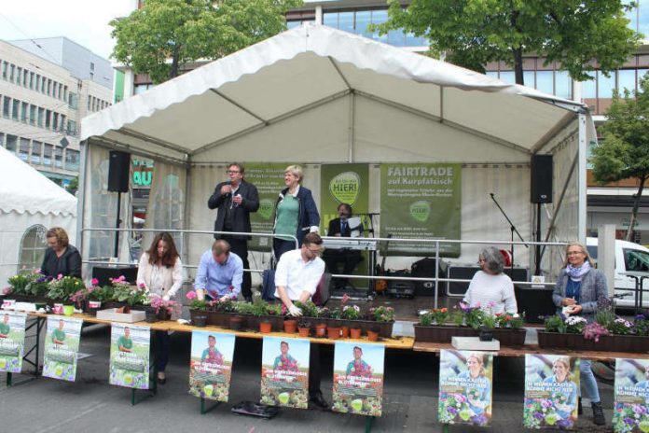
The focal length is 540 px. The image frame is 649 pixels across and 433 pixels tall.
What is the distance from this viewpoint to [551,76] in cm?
2516

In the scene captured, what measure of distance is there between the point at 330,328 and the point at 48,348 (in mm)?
2559

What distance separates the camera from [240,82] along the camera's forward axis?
23.8ft

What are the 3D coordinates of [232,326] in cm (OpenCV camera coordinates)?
(-75, 90, 444)

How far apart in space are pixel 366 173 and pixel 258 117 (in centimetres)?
209

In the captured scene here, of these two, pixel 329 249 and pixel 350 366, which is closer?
pixel 350 366

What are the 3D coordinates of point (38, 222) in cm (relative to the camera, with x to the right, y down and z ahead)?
(-507, 11, 959)

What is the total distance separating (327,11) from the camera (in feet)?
93.8

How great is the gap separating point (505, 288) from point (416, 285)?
12.7 ft

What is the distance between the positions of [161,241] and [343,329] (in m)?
2.13

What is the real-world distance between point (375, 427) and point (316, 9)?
27133 mm

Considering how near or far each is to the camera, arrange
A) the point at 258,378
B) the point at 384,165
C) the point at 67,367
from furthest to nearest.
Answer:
the point at 384,165
the point at 258,378
the point at 67,367

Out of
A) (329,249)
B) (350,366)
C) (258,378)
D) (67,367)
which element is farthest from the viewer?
(329,249)

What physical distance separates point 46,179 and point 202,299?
675 cm

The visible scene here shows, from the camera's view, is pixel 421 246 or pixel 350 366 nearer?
pixel 350 366

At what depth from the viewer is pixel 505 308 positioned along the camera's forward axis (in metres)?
4.51

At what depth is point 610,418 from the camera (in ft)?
14.7

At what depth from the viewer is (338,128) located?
9383mm

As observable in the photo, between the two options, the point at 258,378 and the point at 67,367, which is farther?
the point at 258,378

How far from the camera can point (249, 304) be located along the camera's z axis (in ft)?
14.9

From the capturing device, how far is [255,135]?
9.77 meters

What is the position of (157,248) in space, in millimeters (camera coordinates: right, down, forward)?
(-1632, 314, 5273)

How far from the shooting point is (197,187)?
33.4ft
